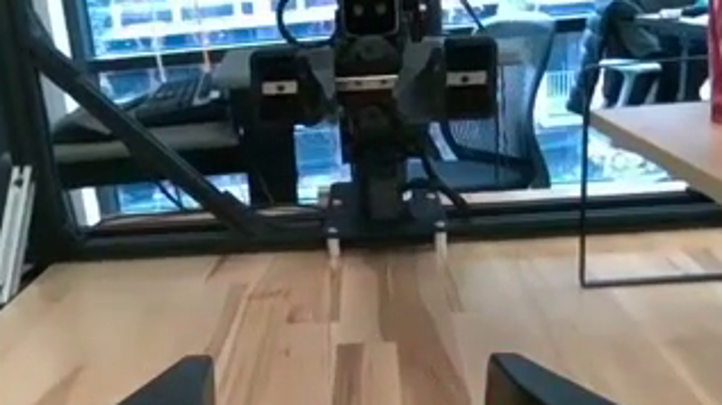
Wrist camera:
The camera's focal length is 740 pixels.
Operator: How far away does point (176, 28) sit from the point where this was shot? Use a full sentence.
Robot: Point (176, 28) lies at roughly 3.565 m from the camera.
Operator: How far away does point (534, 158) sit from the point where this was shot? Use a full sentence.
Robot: Point (534, 158) lies at roughly 2.844 m from the camera.
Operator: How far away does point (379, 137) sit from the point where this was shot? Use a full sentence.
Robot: Point (379, 137) lies at roughly 0.738 m from the camera.
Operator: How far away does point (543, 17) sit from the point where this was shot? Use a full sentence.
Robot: Point (543, 17) lies at roughly 3.525 m from the camera.
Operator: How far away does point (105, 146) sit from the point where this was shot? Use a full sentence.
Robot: Point (105, 146) lies at roughly 1.059 m from the camera.
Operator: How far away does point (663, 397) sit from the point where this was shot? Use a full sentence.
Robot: Point (663, 397) lies at roughly 0.464 m from the camera.
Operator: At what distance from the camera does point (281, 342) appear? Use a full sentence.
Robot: Point (281, 342) sits 0.564 m from the camera.
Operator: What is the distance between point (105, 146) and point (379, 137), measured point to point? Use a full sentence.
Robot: A straight line from point (105, 146) to point (379, 137) would be 0.506 m long.
